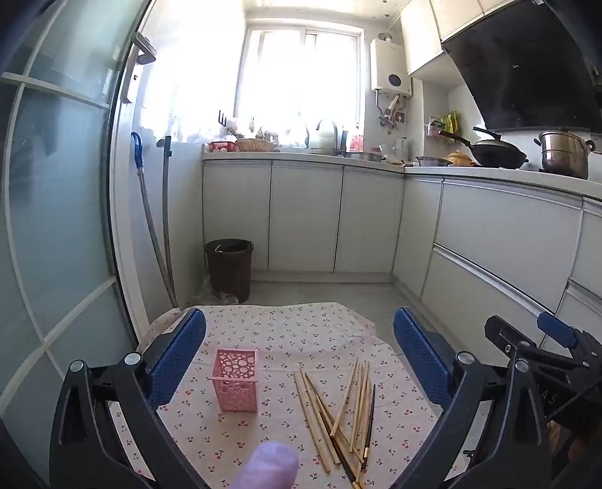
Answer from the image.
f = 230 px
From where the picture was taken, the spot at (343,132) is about 159.9 centimetres away.
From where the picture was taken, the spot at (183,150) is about 90.6 centimetres away.
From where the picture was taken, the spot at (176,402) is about 30.9 centimetres away.
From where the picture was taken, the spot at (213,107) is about 119.2 centimetres away.
